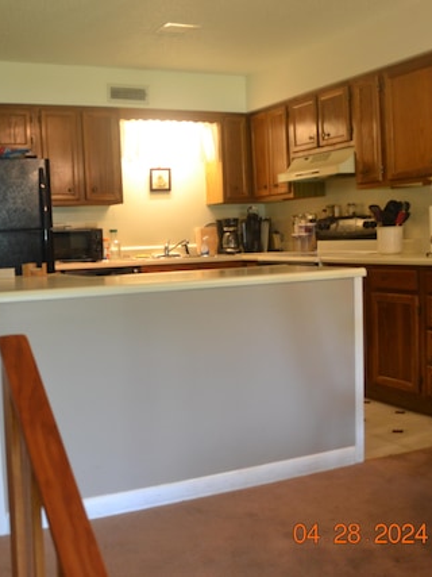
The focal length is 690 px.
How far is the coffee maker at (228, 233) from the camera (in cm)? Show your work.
Edge pixels: (227, 218), (230, 253)
True size ≈ 31.4 cm
Size in the image = √((230 − 227)² + (253 − 218)²) = 35 px
Depth = focal length × true size / size in the image = 690 × 31.4 / 35 = 619.0 cm
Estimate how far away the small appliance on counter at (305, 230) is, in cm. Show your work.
Edge pixels: (304, 213), (303, 252)
True size ≈ 30.8 cm
Size in the image = √((304 − 303)² + (252 − 213)²) = 39 px
Depth = focal length × true size / size in the image = 690 × 30.8 / 39 = 544.9 cm
